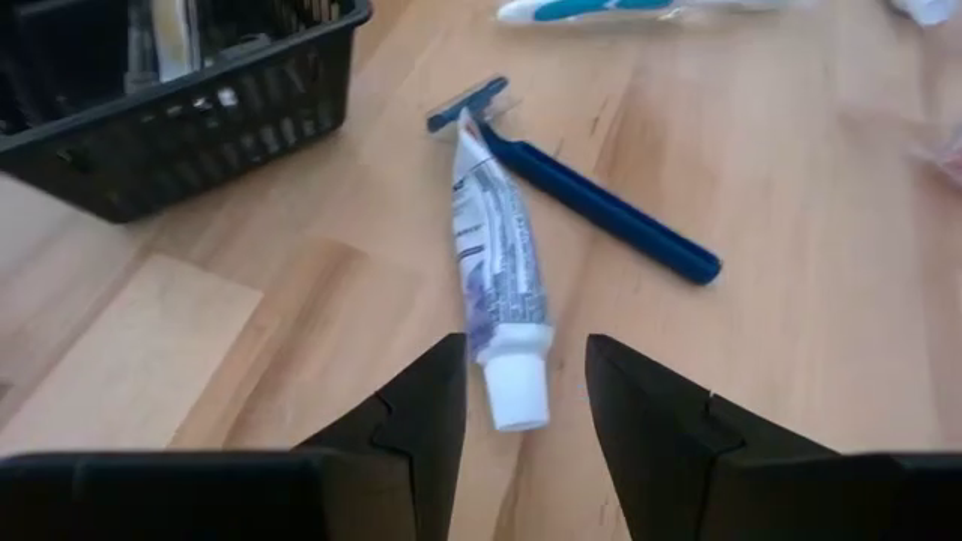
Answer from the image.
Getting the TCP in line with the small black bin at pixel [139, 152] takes 10.8cm to the left and 4.1cm up.
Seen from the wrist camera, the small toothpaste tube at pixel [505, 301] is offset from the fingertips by 0.4cm to the left.
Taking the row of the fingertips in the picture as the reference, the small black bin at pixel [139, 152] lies above it.
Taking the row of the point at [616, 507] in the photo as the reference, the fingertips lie above it.
